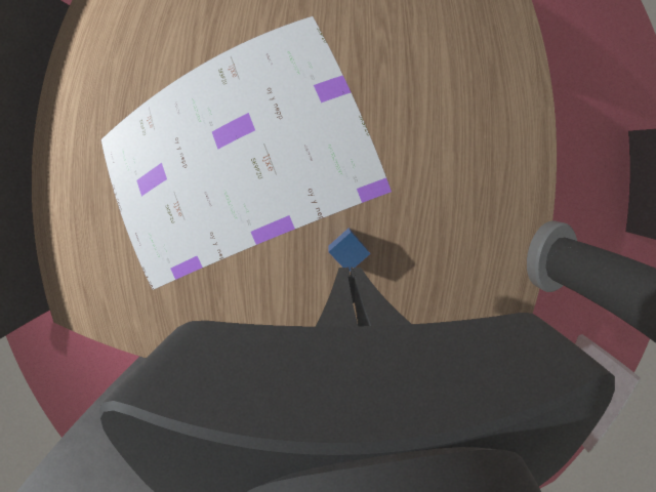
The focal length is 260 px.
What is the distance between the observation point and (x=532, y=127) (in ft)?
0.724

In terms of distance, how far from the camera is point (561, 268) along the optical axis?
20.8cm

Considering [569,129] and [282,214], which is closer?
[282,214]

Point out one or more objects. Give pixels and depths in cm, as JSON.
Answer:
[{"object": "block", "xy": [347, 249], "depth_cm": 22.8}]

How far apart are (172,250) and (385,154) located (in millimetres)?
248

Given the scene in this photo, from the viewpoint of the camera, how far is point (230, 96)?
222mm

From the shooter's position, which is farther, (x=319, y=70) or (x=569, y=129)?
(x=569, y=129)

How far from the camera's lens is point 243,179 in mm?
241

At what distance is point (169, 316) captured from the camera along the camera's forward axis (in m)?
0.276

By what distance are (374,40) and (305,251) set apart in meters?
0.232

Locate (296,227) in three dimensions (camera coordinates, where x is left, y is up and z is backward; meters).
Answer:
(0.030, 0.018, -0.250)

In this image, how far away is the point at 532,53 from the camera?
19.7 centimetres

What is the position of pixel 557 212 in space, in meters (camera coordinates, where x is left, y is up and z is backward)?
(-1.285, 0.187, -1.061)

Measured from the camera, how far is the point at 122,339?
0.289 m

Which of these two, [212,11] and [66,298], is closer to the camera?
[212,11]

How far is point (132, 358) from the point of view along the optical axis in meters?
1.298

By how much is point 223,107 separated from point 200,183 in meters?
0.083

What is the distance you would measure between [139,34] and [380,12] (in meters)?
0.304
